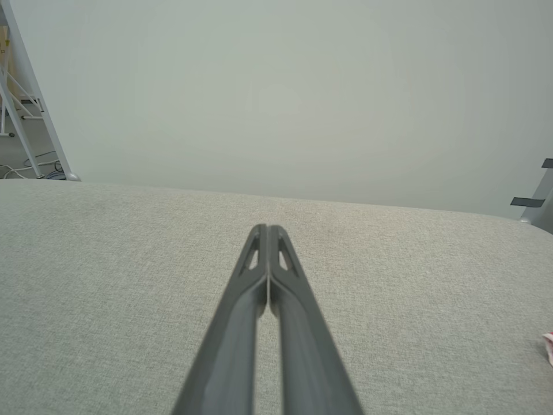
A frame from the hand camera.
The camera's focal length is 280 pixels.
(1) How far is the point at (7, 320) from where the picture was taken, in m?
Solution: Approximately 0.237 meters
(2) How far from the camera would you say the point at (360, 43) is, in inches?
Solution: Approximately 20.2 inches
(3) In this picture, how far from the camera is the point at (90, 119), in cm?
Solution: Approximately 68.1 centimeters
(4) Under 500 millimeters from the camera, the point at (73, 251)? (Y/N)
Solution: Y
